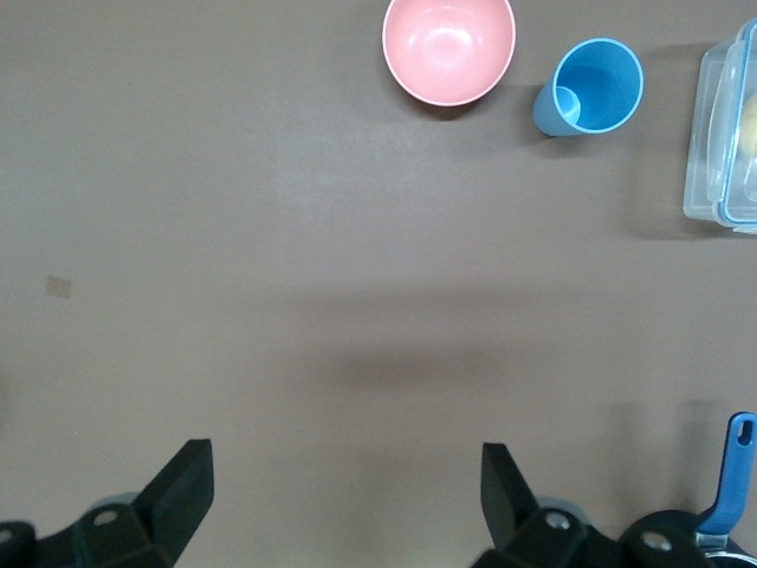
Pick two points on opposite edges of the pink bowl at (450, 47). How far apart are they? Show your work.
Actual span ≈ 13.3 cm
Edge pixels: (383, 53), (513, 53)
Span in the image = 513 - 383 = 130 px
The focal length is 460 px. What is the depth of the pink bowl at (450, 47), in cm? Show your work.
Depth = focal length × actual span / span in the image = 460 × 13.3 / 130 = 47.1 cm
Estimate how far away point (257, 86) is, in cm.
52.1
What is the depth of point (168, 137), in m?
0.531
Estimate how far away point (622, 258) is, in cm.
54.6
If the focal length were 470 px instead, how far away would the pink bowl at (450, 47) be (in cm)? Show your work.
Depth = focal length × actual span / span in the image = 470 × 13.3 / 130 = 48.1 cm
